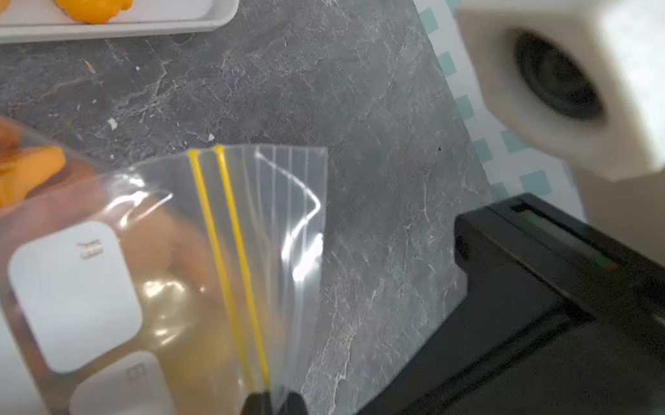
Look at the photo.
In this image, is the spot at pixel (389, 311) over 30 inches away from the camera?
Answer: Nope
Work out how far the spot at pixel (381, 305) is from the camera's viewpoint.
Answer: 12 inches
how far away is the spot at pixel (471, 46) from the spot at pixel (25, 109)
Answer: 6 inches
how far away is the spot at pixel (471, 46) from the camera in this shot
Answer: 3 inches
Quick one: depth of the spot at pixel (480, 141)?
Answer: 23 inches
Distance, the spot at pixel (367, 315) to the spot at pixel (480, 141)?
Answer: 15 inches
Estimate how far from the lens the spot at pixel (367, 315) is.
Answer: 11 inches
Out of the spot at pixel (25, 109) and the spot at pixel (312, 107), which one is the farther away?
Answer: The spot at pixel (312, 107)
